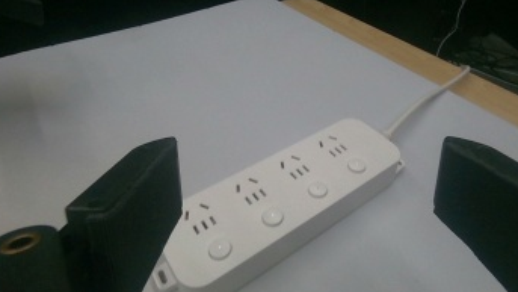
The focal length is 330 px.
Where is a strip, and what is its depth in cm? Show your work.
Position in the image: (286, 201)
Edge pixels: (154, 283), (376, 132)
Apparent size = sqrt((376 - 154)**2 + (283 - 132)**2) = 268 px
Actual size ~ 21.6 cm
Distance from the camera = focal length * actual size / apparent size = 330 * 21.6 / 268 = 26.6 cm
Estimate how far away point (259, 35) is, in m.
0.517
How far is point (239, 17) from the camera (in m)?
0.570
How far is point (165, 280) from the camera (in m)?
0.221
